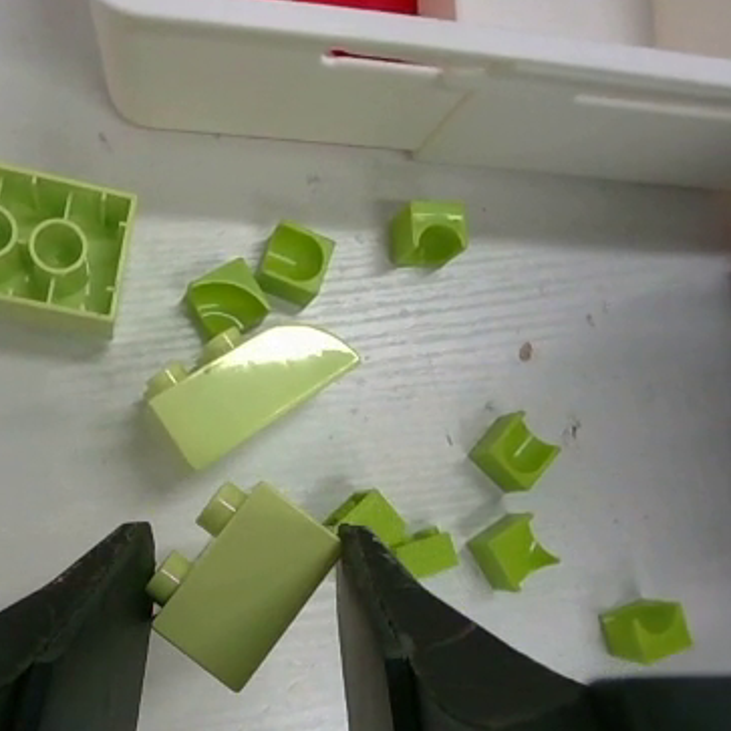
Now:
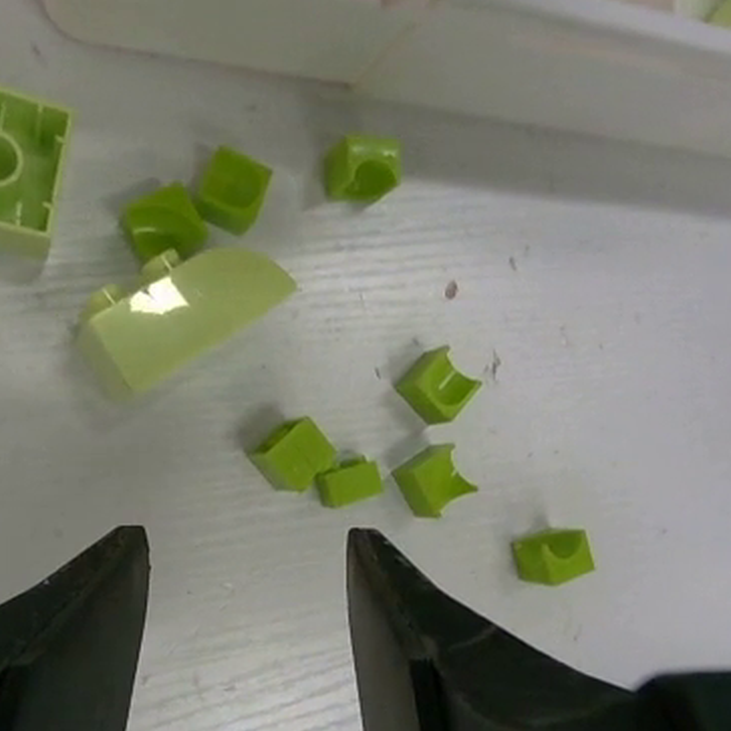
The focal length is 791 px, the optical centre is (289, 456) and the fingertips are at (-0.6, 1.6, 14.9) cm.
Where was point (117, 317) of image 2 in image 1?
[180, 393]
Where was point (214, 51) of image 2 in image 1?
[274, 128]
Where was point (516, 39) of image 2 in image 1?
[581, 99]
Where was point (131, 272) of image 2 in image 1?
[195, 349]
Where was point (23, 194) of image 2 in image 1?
[88, 278]
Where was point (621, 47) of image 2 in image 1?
[695, 100]
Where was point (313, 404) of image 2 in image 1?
[382, 475]
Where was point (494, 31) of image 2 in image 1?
[557, 92]
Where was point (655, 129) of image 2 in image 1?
out of view
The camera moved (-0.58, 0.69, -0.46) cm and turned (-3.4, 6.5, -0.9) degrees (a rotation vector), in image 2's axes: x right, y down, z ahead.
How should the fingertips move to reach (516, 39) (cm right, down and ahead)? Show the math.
In image 1: (581, 99)
Lens distortion: too large to triangulate
Estimated depth ≈ 19.1 cm
Right of the camera ≈ 5.6 cm
Down from the camera ≈ -10.2 cm
Offset = (right, down, depth) - fingertips = (5.6, -10.2, 19.1) - (-0.6, 1.6, 14.9) = (6.2, -11.8, 4.2) cm
Would the fingertips close on that exact spot? no
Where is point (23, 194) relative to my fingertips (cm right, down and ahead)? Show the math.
In image 1: (88, 278)
Lens distortion: small
Corrected for the turn = (88, 278) rotated by (3.4, -6.5, 0.9) degrees = (-11, 216)
Disparity in x = -11 - 23 = -34 px
Pixels from centre = -11 - 289 = -300 px
Depth = (focal length · move right - pixels from centre · move ahead) / disparity = (791 · (-0.58) - (-300) · (-0.46)) / (-34) = (-458.78 - 138) / (-34) = -596.78 / (-34) = 17.6 cm
Right of the camera = (x - centre x) · depth / focal length = (23 - 289) · 17.6 / 791 = -5.9 cm
Down from the camera = (y - centre y) · depth / focal length = (194 - 456) · 17.6 / 791 = -5.8 cm
Offset = (right, down, depth) - fingertips = (-5.9, -5.8, 17.6) - (-0.6, 1.6, 14.9) = (-5.3, -7.4, 2.7) cm
Would the fingertips close on that exact spot? no
